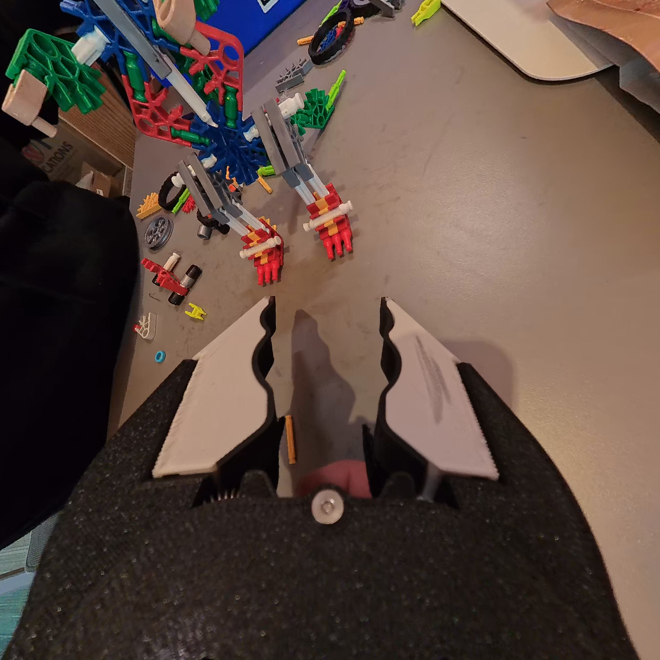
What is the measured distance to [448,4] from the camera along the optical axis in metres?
0.190

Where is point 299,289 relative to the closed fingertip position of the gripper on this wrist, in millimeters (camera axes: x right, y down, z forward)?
(-21, -12, 35)

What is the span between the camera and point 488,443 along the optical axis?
67 mm

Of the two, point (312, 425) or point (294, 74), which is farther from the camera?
point (294, 74)

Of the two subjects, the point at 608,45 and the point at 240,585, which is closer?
the point at 240,585

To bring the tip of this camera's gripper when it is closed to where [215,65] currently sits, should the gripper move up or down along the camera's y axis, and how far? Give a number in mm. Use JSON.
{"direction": "up", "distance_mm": 97}

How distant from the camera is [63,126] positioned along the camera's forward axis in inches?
80.56

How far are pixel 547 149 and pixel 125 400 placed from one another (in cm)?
34.0

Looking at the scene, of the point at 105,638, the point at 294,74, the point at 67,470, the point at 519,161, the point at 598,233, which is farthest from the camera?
the point at 294,74

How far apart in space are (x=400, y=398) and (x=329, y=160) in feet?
0.645

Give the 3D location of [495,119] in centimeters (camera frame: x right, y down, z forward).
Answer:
(9.3, -11.9, 15.6)

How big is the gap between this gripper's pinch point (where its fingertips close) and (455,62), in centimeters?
18.0

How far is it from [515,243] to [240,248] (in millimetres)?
190

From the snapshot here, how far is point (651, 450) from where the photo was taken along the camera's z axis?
0.096 m

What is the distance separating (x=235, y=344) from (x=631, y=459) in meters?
0.146

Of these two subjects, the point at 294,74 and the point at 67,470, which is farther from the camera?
the point at 294,74

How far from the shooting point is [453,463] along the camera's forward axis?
63mm

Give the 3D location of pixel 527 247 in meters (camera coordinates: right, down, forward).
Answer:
(0.093, -0.039, 0.131)

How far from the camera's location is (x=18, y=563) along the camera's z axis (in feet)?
4.504

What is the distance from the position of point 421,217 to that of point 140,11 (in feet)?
0.476

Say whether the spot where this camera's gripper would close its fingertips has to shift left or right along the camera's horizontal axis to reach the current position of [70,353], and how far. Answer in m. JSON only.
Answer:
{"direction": "left", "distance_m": 0.213}

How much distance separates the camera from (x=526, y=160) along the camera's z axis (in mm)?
142

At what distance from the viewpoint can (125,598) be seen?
1.60 inches

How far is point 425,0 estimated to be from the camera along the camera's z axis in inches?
7.78

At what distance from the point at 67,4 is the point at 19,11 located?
0.263 m

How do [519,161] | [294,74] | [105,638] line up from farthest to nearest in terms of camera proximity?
1. [294,74]
2. [519,161]
3. [105,638]

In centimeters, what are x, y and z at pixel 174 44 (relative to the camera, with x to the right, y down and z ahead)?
(-6.1, -11.2, 10.9)
